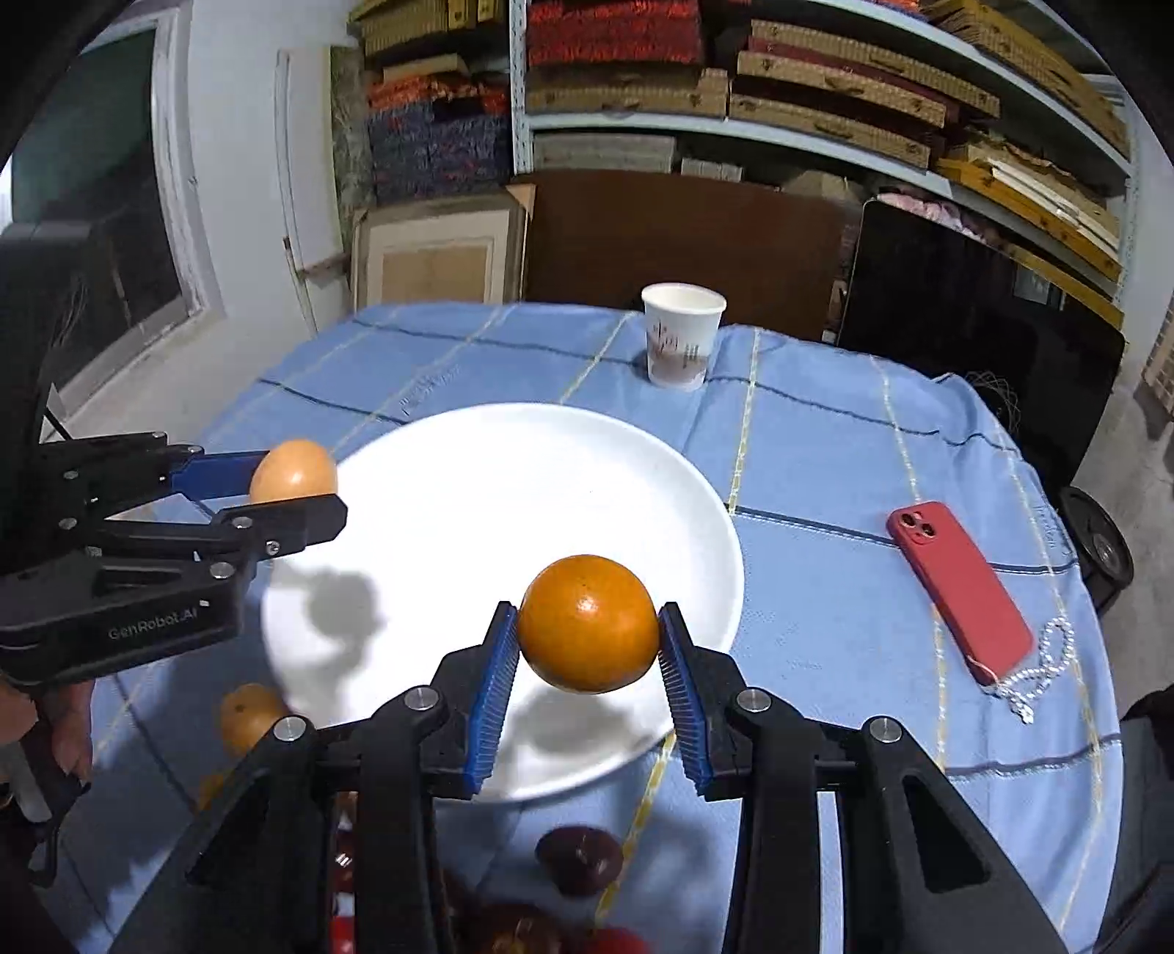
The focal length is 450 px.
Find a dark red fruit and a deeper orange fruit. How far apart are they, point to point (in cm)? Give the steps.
Dark red fruit: at (580, 859), depth ~ 12.9 cm
Deeper orange fruit: at (589, 622), depth ~ 10.2 cm
Difference across the image ~ 10.5 cm
Depth difference = 12.9 - 10.2 = 2.7 cm
Straight-line distance = sqrt(difference across the image**2 + depth difference**2) = sqrt(10.5**2 + 2.7**2) = 10.8 cm
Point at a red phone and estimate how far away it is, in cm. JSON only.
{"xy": [958, 591], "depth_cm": 22.4}
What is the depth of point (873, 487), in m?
0.307
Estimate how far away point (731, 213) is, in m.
0.929
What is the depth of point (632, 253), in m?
1.066
